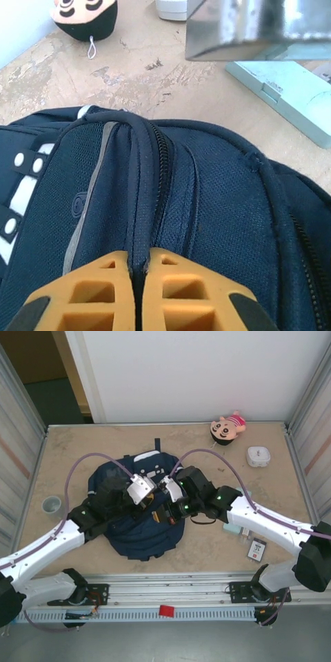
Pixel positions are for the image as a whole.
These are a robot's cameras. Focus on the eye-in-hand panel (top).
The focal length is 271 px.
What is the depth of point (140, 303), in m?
0.067
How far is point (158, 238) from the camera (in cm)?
10.0
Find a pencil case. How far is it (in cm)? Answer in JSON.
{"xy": [292, 89], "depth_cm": 35.0}
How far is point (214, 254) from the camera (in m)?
0.099
